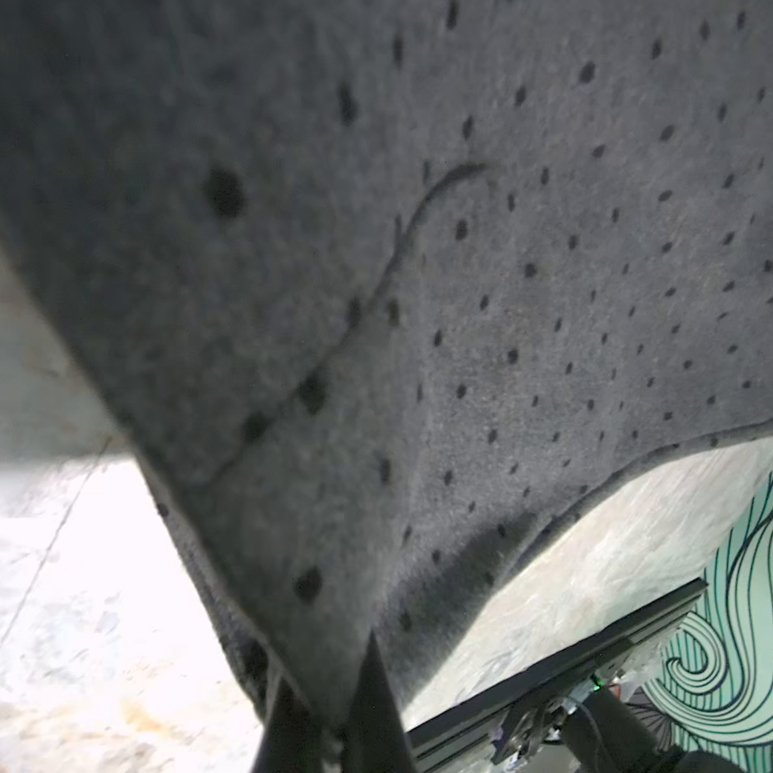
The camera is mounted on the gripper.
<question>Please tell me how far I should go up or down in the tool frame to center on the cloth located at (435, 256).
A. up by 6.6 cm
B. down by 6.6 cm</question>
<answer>A</answer>
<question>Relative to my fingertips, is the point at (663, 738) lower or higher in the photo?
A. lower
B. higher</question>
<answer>A</answer>
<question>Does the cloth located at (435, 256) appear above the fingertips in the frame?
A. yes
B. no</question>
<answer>A</answer>
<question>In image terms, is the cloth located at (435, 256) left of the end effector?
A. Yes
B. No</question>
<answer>B</answer>
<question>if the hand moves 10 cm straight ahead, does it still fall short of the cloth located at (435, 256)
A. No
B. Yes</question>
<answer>A</answer>
